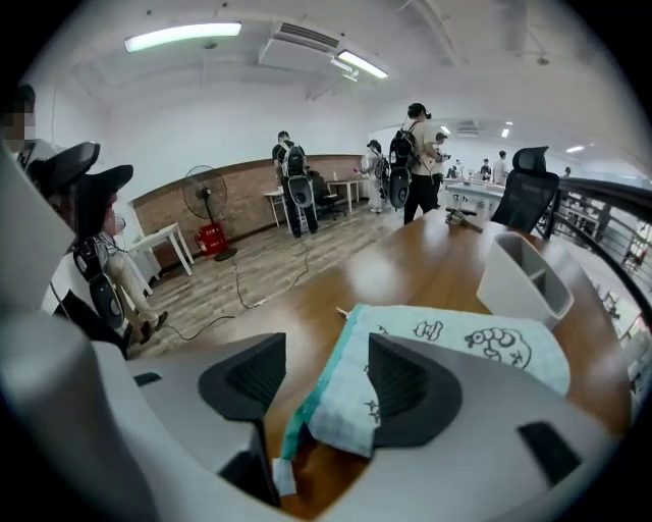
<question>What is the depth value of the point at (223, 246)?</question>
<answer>around 244 centimeters</answer>
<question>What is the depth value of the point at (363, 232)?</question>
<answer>around 230 centimeters</answer>
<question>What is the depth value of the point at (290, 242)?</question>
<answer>around 235 centimeters</answer>
